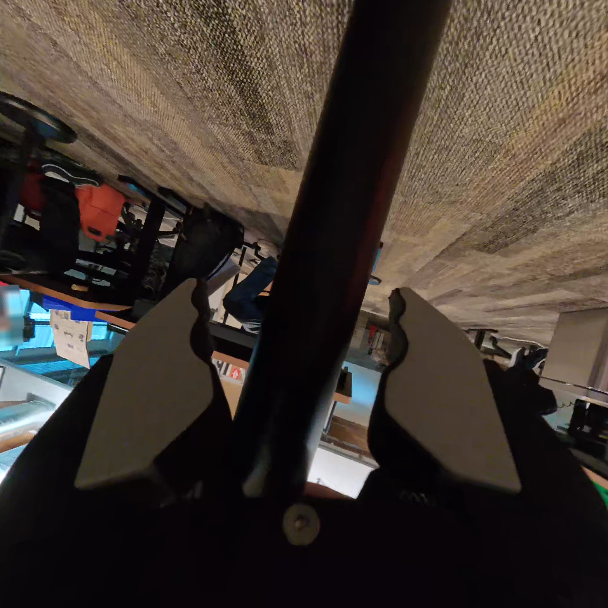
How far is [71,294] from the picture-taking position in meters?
1.449

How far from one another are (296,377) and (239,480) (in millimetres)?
36

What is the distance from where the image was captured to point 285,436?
9.3 centimetres

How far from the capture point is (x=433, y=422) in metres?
0.070

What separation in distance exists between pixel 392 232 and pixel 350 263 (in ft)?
3.807

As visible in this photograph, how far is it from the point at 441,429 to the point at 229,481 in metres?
0.046

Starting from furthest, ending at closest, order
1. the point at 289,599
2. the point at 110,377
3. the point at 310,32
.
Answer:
the point at 310,32, the point at 110,377, the point at 289,599

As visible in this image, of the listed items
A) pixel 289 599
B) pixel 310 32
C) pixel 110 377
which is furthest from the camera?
pixel 310 32

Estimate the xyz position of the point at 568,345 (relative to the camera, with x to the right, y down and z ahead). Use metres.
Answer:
(1.271, 0.203, 1.512)

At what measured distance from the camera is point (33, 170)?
1628 mm

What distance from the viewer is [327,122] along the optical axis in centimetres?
10.2

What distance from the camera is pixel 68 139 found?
3.860 feet

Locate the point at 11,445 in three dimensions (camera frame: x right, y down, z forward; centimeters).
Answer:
(-375.2, 183.7, 394.4)

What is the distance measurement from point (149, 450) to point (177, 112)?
0.945 meters

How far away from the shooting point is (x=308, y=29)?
458mm

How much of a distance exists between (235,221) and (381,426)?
178.2cm

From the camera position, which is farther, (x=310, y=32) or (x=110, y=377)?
(x=310, y=32)

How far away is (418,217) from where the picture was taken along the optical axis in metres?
0.975

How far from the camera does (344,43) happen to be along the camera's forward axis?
0.102 metres

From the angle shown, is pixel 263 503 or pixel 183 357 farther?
pixel 183 357

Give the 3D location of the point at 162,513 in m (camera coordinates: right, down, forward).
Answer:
(-0.023, 0.034, 0.050)

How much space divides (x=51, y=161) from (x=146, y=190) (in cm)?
40.0
